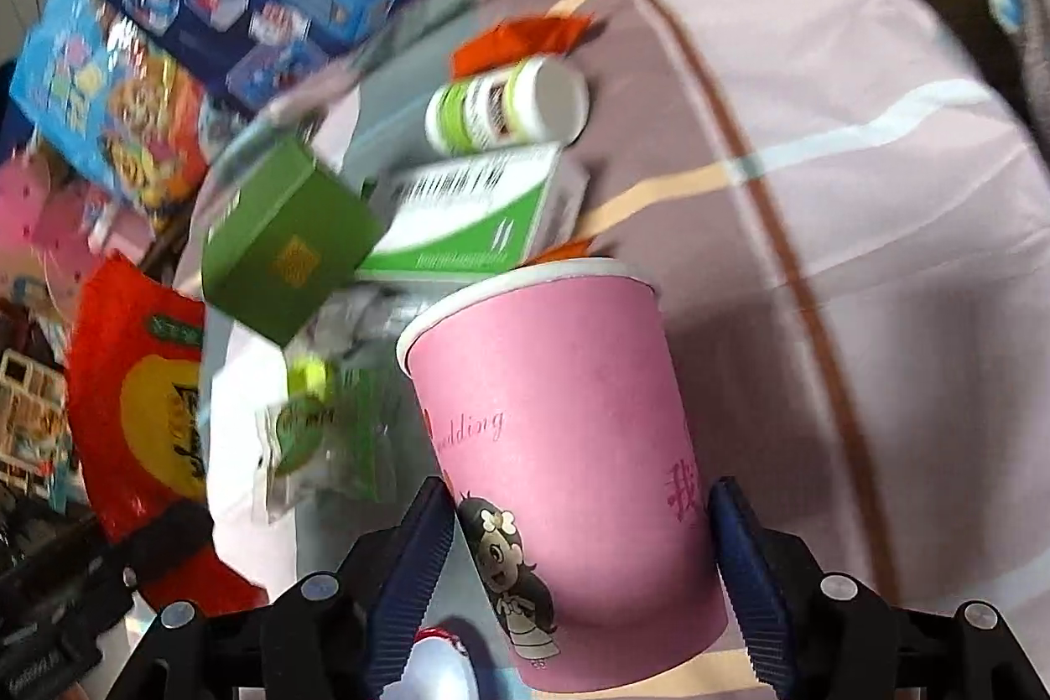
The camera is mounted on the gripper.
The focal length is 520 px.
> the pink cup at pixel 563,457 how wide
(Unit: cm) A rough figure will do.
5 cm wide.
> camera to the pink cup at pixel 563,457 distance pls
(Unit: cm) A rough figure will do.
Close to 9 cm.
